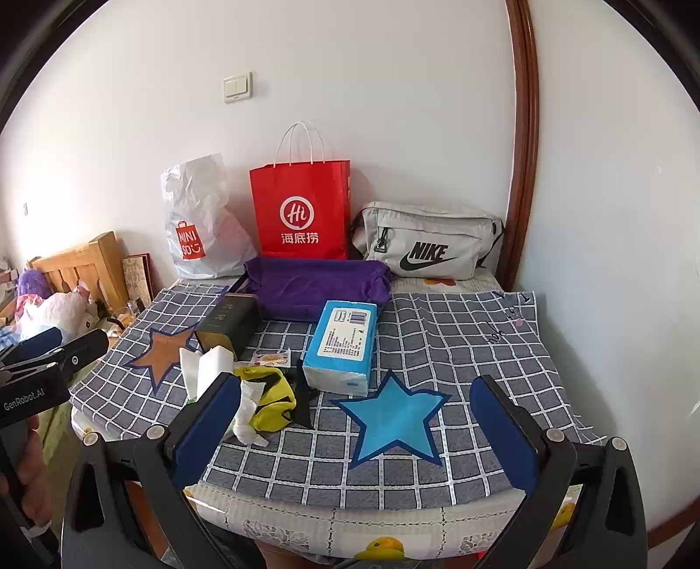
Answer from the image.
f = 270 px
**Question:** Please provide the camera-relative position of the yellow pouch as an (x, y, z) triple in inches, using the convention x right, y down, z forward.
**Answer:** -4.1, 5.8, 12.1

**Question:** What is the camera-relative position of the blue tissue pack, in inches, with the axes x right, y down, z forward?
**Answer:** -0.9, 3.1, 14.4

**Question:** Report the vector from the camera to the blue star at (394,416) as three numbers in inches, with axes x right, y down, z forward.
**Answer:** 2.1, 6.3, 13.3

